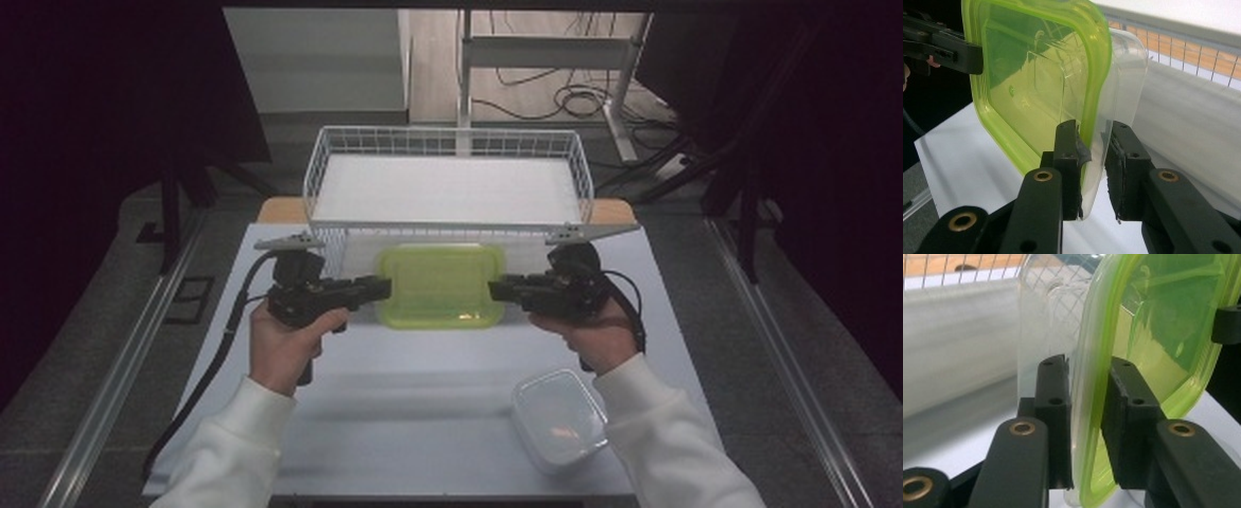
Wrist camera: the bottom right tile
* **the spot at (1165,435) depth:** 0.08 m
* **the spot at (1031,476) distance from lens:** 0.06 m
* **depth reading for the spot at (1194,417):** 0.51 m
* **the spot at (1161,502) depth estimate:** 0.08 m
